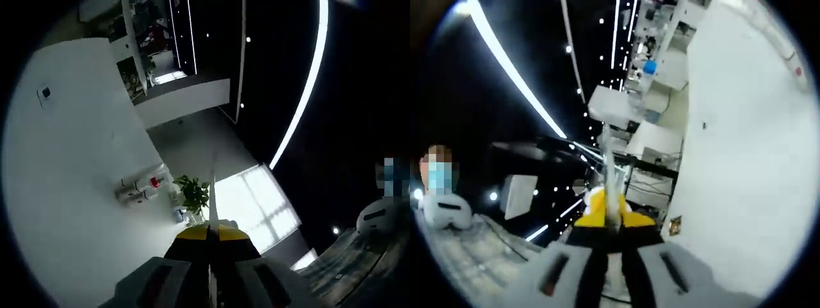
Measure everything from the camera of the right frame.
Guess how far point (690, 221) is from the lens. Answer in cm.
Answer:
28
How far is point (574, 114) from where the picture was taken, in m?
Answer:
4.23
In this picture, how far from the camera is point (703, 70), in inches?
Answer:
16
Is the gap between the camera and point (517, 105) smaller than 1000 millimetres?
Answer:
No
